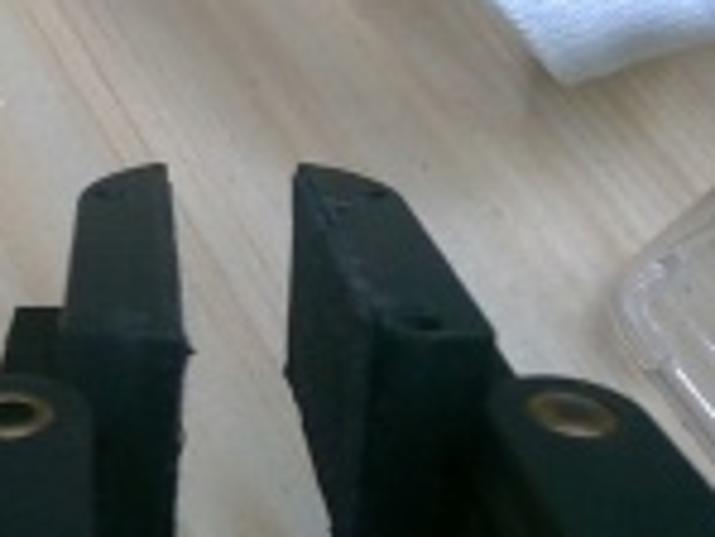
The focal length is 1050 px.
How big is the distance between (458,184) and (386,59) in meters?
0.024

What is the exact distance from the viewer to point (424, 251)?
0.089 metres

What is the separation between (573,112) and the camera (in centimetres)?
17.2

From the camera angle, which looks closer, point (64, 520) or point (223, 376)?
point (64, 520)

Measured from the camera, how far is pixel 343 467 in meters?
0.085

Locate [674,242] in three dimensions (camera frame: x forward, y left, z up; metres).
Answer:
(0.167, -0.045, 0.004)

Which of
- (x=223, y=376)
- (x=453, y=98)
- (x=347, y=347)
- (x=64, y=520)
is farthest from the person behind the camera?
(x=453, y=98)

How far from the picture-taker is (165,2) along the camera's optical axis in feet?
0.546

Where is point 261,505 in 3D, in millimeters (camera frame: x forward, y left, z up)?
(141, 13, -31)

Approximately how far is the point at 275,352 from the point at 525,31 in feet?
0.179

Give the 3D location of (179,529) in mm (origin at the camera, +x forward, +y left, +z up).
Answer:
(137, 24, -34)

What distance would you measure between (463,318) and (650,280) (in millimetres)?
90

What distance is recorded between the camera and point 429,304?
0.081m

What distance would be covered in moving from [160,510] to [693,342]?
10.2cm

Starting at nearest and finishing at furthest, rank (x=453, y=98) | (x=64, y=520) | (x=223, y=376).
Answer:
(x=64, y=520) < (x=223, y=376) < (x=453, y=98)

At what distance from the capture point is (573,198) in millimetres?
167

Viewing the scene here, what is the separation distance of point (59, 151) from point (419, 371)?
94 millimetres

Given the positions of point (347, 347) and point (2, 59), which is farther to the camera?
point (2, 59)

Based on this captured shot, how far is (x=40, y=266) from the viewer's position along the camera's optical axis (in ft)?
0.479

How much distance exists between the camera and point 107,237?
3.46 inches

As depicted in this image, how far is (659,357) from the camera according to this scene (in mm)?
159

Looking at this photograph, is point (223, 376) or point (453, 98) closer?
point (223, 376)

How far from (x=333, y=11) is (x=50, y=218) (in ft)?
0.191
